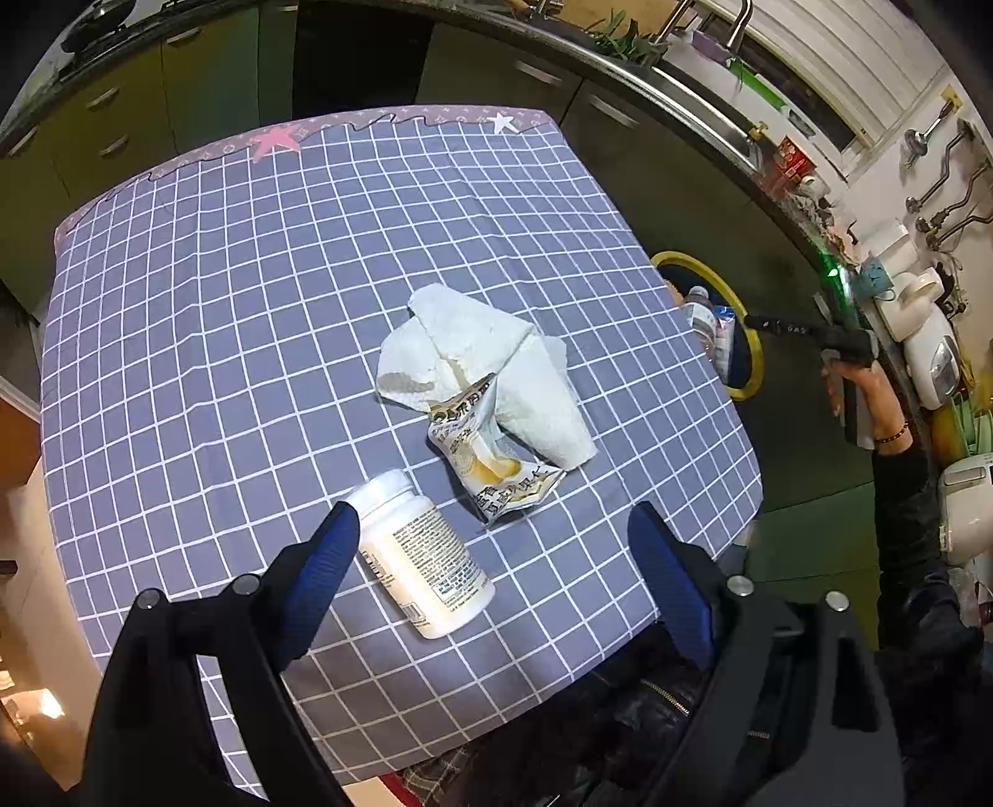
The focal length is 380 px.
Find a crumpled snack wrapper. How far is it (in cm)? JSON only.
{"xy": [491, 460], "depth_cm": 20.1}
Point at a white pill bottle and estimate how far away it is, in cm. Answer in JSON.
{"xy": [422, 565], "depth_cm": 16.4}
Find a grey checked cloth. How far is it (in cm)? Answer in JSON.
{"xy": [218, 311], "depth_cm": 21.8}
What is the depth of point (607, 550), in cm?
24.1
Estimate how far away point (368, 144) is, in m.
0.309
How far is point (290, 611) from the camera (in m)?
0.068
